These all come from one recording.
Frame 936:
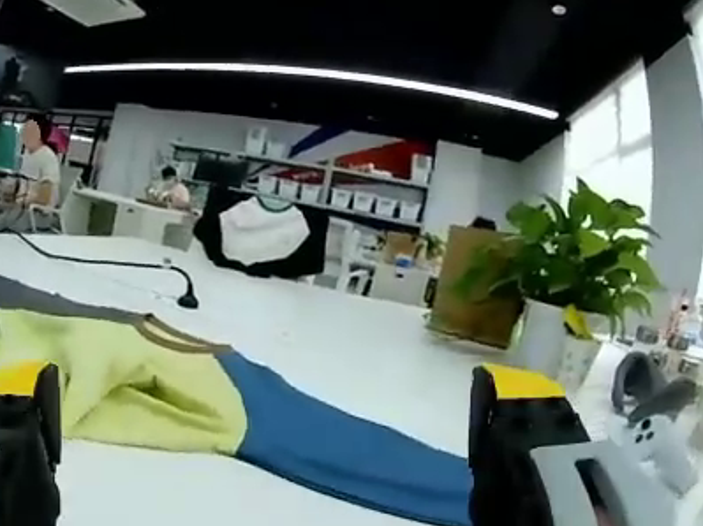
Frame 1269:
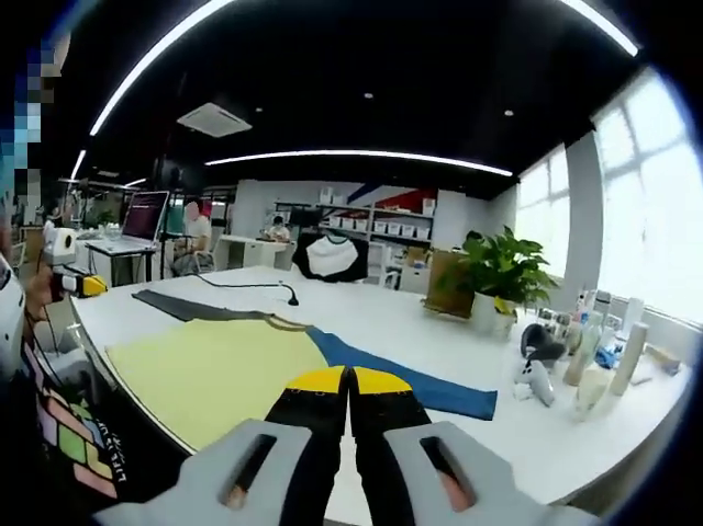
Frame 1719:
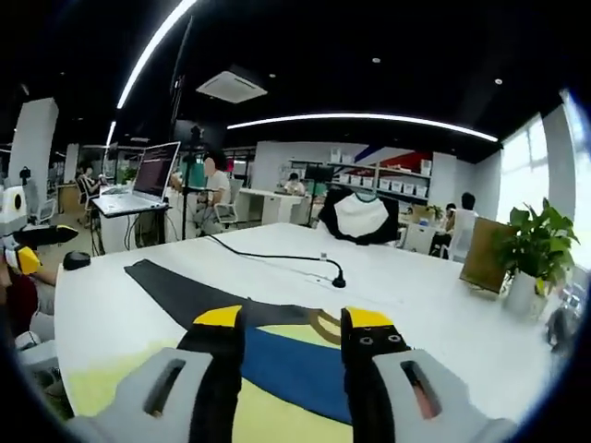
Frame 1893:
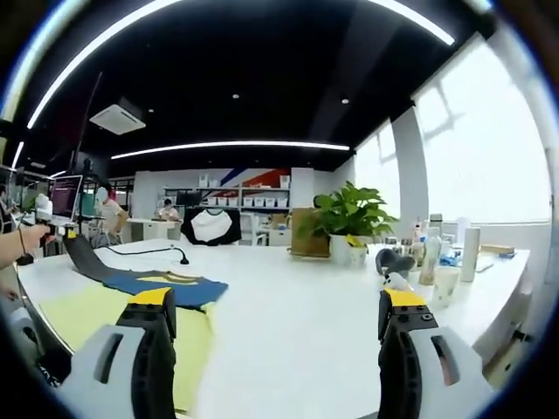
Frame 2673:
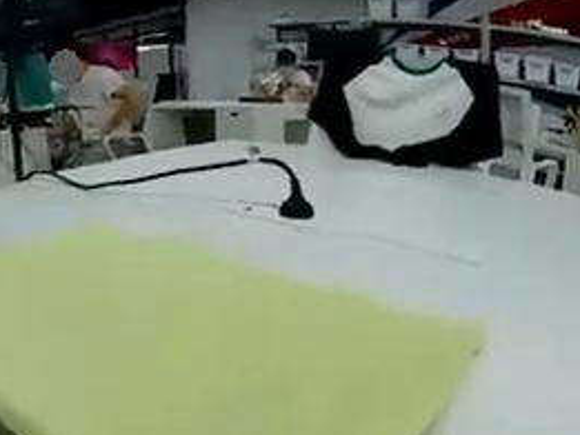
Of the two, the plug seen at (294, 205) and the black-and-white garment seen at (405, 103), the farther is the black-and-white garment.
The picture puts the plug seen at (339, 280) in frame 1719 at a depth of 46.8 cm.
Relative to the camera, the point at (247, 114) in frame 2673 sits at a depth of 354.0 cm.
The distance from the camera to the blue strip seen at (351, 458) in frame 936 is 28.1 cm.
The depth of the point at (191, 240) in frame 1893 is 118.5 cm.
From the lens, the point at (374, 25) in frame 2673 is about 512.3 cm away.
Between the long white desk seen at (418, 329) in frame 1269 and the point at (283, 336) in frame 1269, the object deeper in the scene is the long white desk seen at (418, 329) in frame 1269.
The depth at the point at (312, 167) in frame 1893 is 555.9 cm.
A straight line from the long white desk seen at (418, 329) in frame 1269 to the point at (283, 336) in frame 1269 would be 40.2 cm long.
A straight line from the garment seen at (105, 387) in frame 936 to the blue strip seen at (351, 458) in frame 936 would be 20.5 cm long.
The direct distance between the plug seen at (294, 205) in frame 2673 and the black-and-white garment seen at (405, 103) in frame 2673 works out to 68.8 cm.
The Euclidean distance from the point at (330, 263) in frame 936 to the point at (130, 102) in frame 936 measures 559.9 cm.
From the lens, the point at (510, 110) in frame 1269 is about 160.2 cm away.
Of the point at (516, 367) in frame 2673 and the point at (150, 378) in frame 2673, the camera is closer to the point at (150, 378) in frame 2673.
